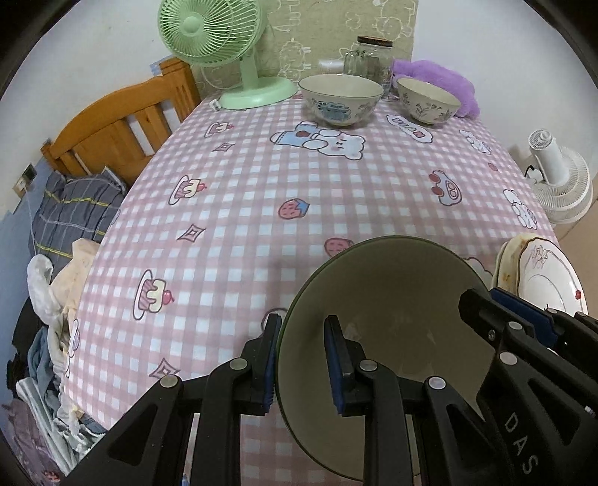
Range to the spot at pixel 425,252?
approximately 0.115 metres
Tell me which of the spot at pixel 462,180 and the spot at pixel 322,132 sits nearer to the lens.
the spot at pixel 462,180
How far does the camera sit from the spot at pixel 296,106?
approximately 0.355 metres
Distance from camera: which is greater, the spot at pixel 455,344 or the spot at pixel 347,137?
the spot at pixel 347,137
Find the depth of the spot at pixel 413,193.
approximately 0.236 metres
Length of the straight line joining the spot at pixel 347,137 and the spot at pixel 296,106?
approximately 0.144 metres
